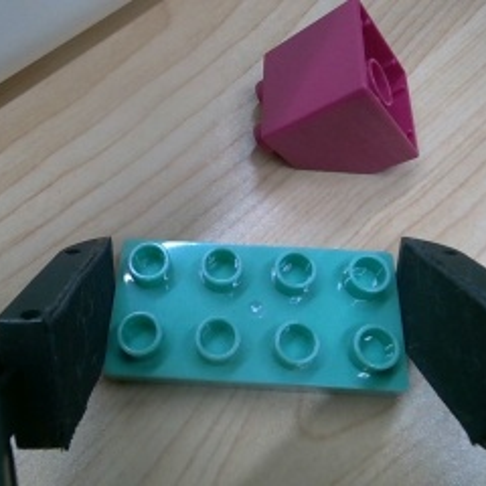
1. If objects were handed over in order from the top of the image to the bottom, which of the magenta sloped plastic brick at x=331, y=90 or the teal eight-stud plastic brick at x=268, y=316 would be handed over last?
The teal eight-stud plastic brick.
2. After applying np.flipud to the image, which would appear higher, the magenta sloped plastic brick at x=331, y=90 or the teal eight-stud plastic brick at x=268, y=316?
The teal eight-stud plastic brick.
